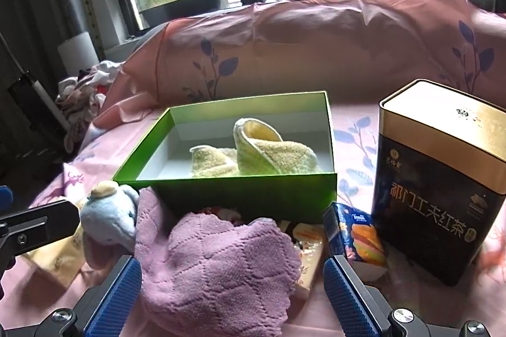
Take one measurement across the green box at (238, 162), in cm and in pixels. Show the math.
Actual span ≈ 29.8 cm
Opposite edges: (118, 170), (332, 156)
Apparent span = √((332 - 118)² + (170 - 156)²) = 214 px
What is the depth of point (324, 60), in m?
0.518
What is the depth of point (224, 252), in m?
0.214
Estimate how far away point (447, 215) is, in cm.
17.5
